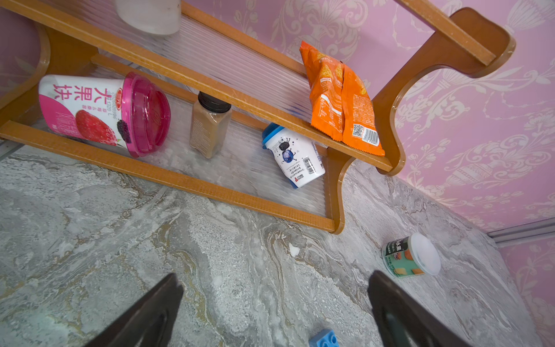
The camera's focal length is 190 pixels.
Prompt: How far left or right of the fingertips is the rack at (469, 45)?
Response: Right 0.186 meters

Prompt: Does the orange snack packet at (324, 68) sit on the left-hand side of the gripper in this picture?
Response: Nope

Prompt: If the end effector travels 0.071 meters straight along where it's pointed, does it stop short of the rack at (469, 45)?
Response: Yep

Prompt: What's the approach-axis offset to the orange snack packet at (324, 68) from the fingertips?
Response: 0.212 meters

